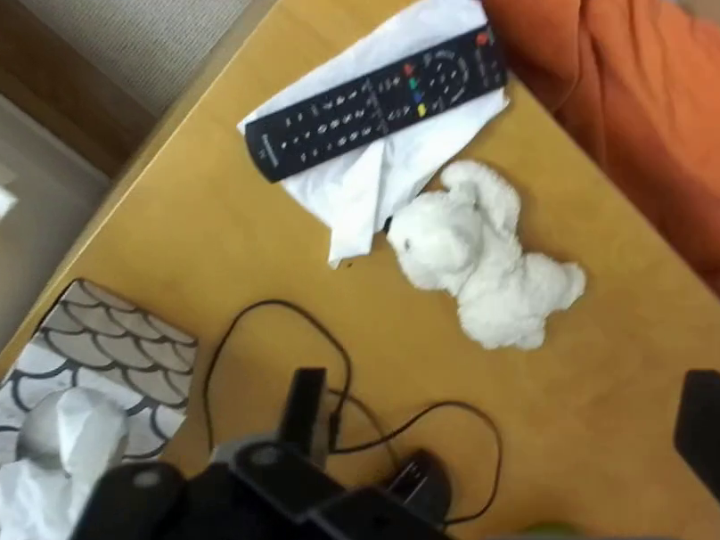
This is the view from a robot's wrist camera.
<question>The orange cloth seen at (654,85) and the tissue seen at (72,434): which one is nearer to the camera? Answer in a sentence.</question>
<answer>Looking at the orange cloth seen at (654,85) and the tissue seen at (72,434), the camera sits closer to the tissue.</answer>
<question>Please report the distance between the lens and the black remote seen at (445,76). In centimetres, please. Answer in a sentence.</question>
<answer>The z-distance from the camera to the black remote seen at (445,76) is 50 cm.</answer>
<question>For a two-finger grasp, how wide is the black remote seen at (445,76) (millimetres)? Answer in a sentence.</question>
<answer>Edge to edge, the black remote seen at (445,76) spans 47 mm.</answer>
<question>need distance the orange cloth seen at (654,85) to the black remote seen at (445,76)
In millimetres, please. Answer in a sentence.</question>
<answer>The orange cloth seen at (654,85) and the black remote seen at (445,76) are 363 mm apart.</answer>
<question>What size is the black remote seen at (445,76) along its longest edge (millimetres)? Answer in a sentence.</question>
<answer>Lengthwise, the black remote seen at (445,76) comes in at around 207 mm.</answer>
